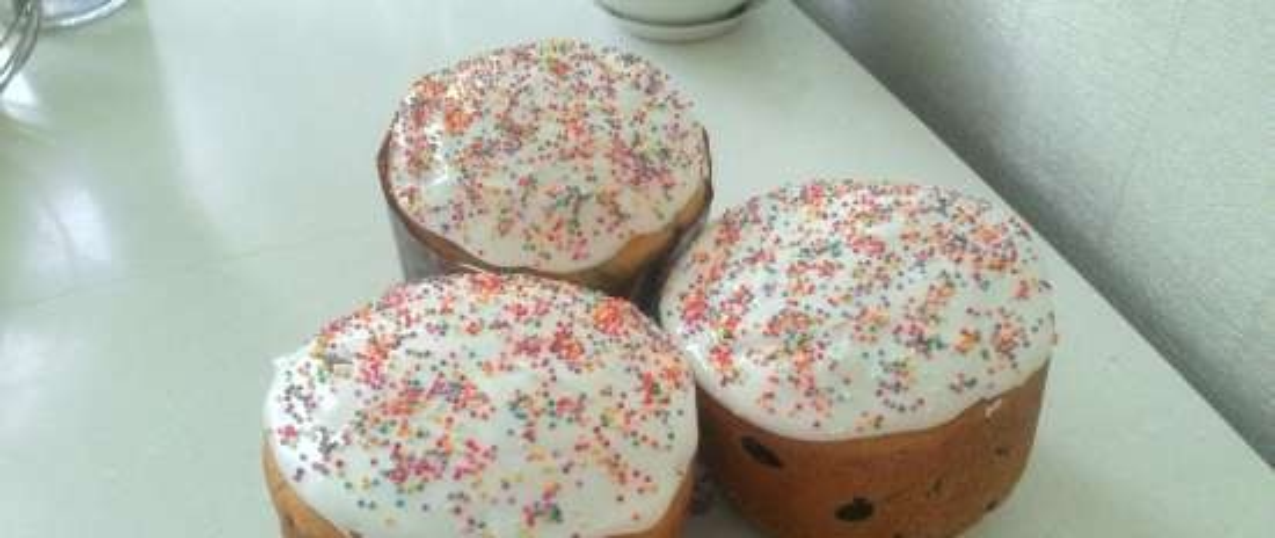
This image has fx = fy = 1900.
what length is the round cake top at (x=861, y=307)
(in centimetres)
13.0
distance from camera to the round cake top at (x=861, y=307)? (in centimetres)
63.0
